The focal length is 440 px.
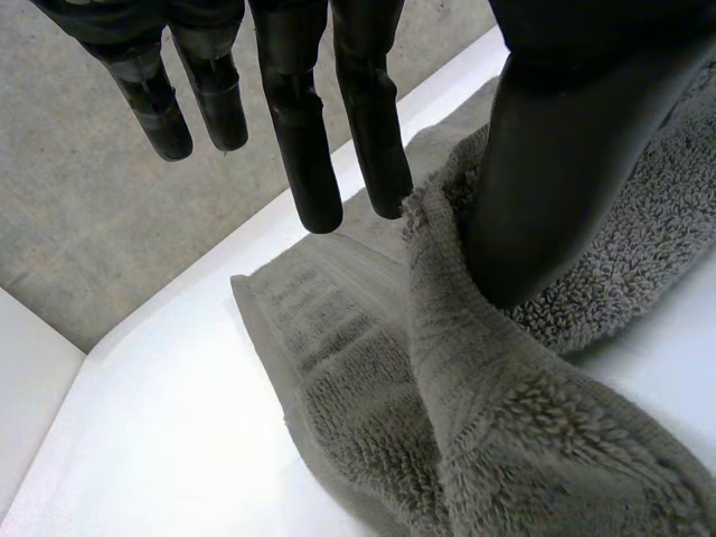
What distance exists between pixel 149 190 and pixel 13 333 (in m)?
0.253

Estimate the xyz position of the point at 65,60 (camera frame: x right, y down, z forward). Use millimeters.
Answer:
(-381, -274, 564)

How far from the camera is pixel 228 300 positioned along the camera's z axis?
44.6 cm

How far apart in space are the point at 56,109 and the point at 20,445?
419 mm

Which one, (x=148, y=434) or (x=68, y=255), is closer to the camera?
(x=148, y=434)

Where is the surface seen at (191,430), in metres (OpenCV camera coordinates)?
(-0.112, 0.106, 0.294)

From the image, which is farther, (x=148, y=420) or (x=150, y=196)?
(x=150, y=196)

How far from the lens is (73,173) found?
1.977 ft

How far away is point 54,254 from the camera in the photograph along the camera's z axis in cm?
62.3

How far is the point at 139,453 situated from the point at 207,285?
0.831 feet

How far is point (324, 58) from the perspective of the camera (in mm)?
668

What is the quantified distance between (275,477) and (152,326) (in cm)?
39.8

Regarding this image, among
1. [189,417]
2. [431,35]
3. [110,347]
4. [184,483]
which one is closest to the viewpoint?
[184,483]

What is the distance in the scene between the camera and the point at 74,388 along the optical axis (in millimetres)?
545

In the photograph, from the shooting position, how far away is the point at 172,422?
318 mm

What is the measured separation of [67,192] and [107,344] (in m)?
0.218

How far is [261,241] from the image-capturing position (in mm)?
552

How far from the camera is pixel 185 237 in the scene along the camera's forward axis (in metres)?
0.676

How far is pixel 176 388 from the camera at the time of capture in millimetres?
360

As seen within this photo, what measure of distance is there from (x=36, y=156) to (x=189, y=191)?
7.72 inches

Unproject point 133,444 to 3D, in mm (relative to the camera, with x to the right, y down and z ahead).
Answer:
(-170, 130, 329)

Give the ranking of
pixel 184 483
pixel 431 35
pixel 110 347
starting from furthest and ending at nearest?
pixel 431 35, pixel 110 347, pixel 184 483

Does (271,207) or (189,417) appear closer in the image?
(189,417)
